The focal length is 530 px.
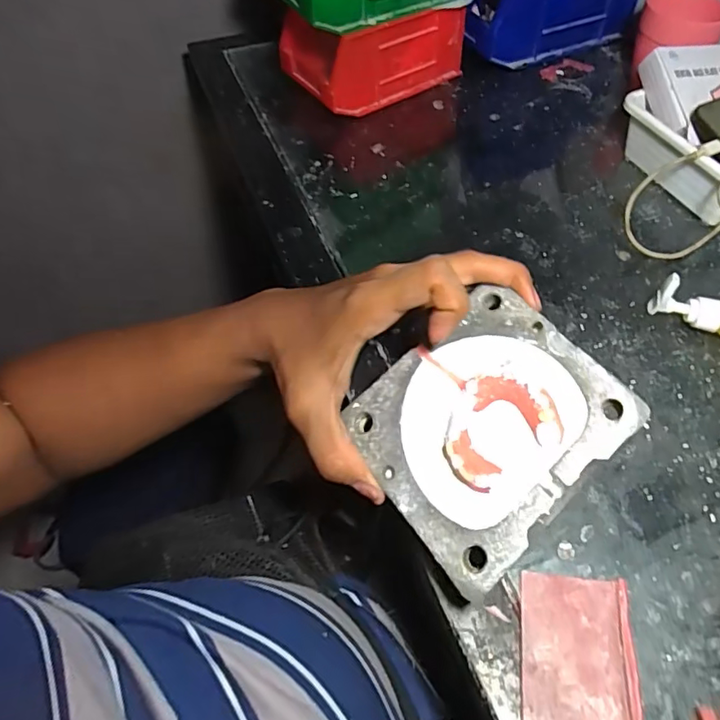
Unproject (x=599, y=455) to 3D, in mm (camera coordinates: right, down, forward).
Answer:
(123, 45, 266)

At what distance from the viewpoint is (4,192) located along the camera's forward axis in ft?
2.397

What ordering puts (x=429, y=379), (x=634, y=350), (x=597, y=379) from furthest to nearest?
(x=634, y=350)
(x=429, y=379)
(x=597, y=379)

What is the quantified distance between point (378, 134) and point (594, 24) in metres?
0.306

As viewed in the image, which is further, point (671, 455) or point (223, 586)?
point (223, 586)

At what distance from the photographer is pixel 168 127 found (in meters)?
0.704

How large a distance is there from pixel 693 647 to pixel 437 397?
0.175 meters

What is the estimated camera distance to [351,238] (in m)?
0.426

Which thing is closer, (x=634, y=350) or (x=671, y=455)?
(x=671, y=455)

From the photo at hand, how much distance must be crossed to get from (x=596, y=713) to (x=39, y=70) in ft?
2.511

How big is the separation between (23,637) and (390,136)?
424 mm

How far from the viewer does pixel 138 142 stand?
71.8 centimetres

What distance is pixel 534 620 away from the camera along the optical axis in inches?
11.30

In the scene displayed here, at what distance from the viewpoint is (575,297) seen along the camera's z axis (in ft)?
1.242

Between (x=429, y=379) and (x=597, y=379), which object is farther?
(x=429, y=379)

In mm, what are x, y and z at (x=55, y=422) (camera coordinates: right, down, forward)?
(-195, 33, 404)

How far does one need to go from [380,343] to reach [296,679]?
0.188 meters

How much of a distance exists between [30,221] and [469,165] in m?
0.619

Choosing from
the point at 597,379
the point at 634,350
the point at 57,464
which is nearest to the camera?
the point at 597,379

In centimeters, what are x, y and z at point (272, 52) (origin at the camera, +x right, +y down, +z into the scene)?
(-9.3, -33.7, 54.4)

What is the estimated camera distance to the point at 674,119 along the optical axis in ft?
1.244

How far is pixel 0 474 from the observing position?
395 mm

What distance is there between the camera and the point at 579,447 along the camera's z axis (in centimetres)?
27.1
